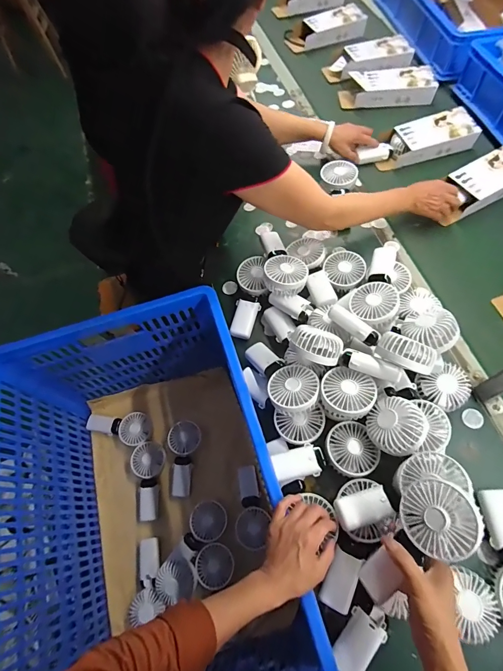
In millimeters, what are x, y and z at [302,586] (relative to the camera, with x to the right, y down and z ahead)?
(66, 321, 448)

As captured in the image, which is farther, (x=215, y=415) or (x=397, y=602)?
(x=215, y=415)

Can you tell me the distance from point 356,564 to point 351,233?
0.650 metres

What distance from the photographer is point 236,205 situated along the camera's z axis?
0.733 metres

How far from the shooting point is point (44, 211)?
5.984 feet

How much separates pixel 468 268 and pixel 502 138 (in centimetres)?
38.7

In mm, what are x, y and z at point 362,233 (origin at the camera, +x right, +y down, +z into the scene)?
(256, -235, 809)

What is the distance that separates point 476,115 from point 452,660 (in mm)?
1112

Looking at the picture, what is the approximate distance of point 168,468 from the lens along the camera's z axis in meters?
0.886

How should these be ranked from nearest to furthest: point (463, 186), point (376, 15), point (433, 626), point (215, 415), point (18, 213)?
1. point (433, 626)
2. point (463, 186)
3. point (215, 415)
4. point (376, 15)
5. point (18, 213)

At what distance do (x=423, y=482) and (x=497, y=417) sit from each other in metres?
0.276

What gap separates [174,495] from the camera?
86.1cm

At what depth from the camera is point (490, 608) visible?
48.5 cm

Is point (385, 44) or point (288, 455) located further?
point (385, 44)

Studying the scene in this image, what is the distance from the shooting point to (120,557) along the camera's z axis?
835mm

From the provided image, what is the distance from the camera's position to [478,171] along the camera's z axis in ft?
2.591

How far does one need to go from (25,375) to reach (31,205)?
4.801ft

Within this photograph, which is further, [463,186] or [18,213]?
[18,213]

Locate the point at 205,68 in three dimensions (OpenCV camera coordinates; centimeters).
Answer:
(-7.2, -41.6, 54.5)

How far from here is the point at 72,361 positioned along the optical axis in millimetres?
748

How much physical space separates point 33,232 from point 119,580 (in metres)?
1.703

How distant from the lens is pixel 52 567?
63.6cm

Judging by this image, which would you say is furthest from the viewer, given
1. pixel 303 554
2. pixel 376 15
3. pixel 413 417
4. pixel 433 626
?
pixel 376 15
